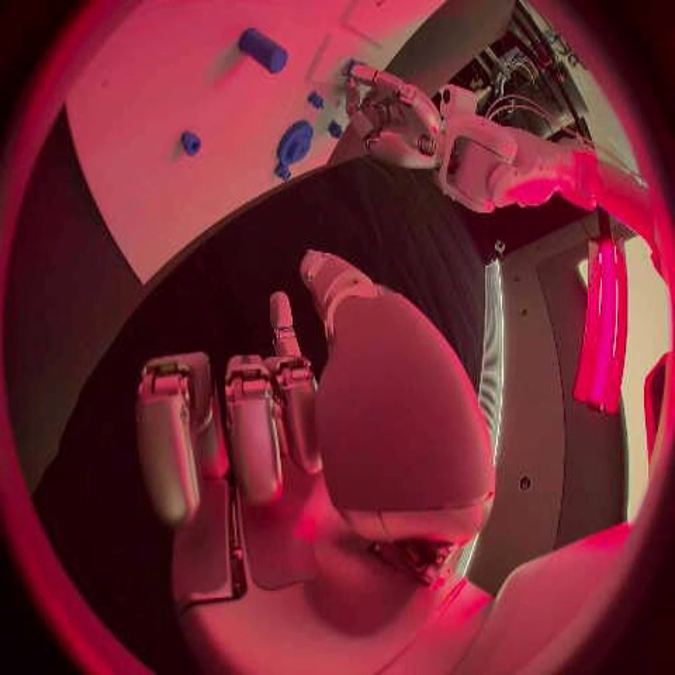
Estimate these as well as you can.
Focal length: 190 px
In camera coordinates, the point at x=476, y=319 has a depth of 146.7 cm.
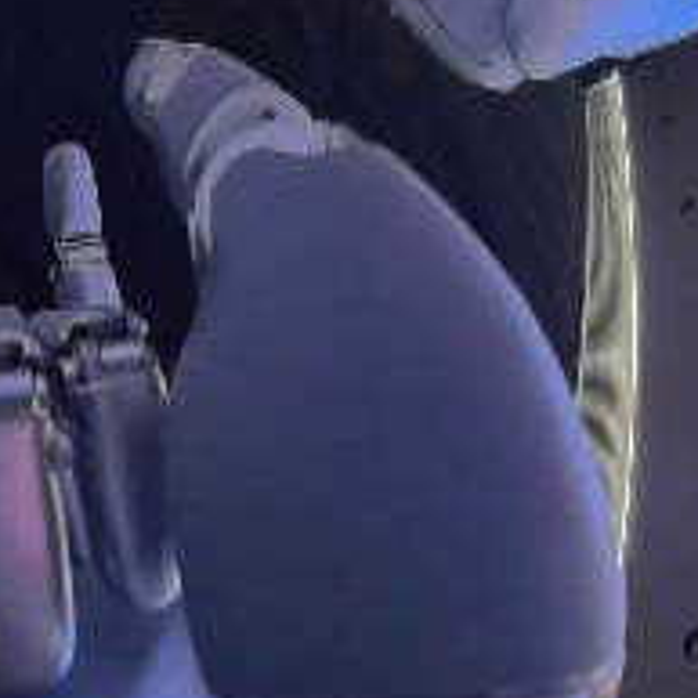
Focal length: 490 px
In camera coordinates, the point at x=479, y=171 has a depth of 135.3 cm.
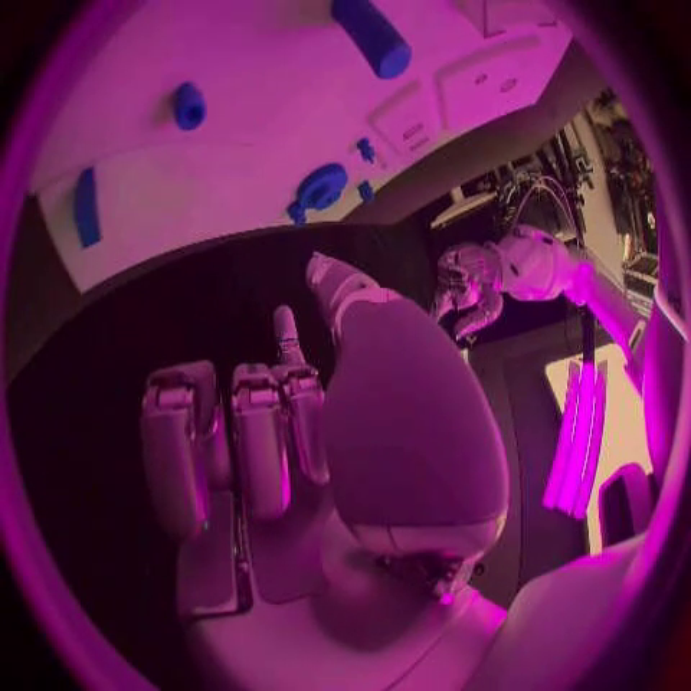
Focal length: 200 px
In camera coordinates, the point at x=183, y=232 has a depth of 13.0 cm.
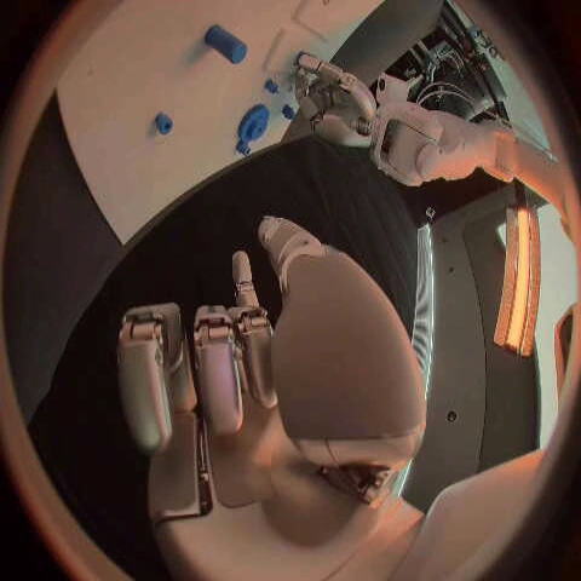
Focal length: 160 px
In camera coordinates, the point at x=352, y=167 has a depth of 122.3 cm.
